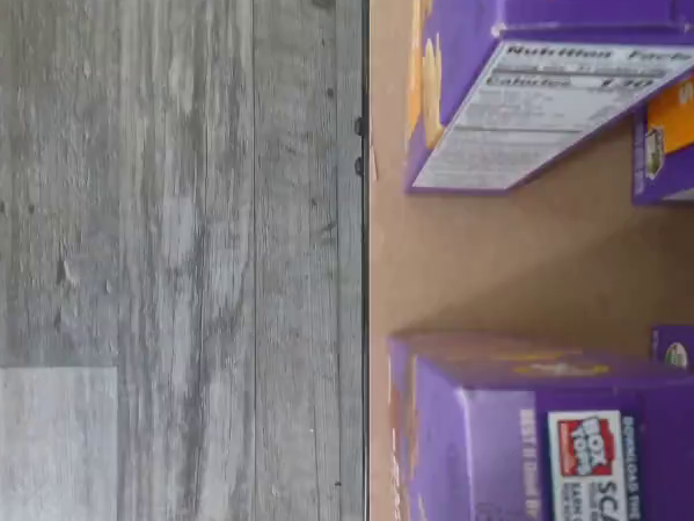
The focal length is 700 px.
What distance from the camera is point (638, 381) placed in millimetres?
125

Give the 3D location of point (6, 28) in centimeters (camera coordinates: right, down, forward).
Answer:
(-19.3, -13.1, 40.1)

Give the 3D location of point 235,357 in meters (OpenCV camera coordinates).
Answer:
(-0.063, 0.055, 0.392)

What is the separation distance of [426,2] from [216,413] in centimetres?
25.3

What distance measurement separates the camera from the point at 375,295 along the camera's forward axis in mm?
327

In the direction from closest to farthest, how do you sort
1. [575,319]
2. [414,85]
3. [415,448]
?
[415,448] → [414,85] → [575,319]

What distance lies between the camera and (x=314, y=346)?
1.289 ft

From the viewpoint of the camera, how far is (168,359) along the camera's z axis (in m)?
0.391

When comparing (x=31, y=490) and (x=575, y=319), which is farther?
(x=31, y=490)

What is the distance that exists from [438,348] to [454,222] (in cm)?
12.2

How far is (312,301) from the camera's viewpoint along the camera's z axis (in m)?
0.394

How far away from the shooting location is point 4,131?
398 mm

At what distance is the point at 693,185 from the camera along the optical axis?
0.888 ft

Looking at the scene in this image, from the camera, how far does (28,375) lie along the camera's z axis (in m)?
0.390

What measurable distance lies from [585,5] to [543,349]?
0.091 meters

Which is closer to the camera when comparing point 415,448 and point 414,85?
point 415,448

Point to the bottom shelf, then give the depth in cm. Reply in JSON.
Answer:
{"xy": [516, 273], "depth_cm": 32.5}

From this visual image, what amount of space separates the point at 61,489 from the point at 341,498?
0.506 ft
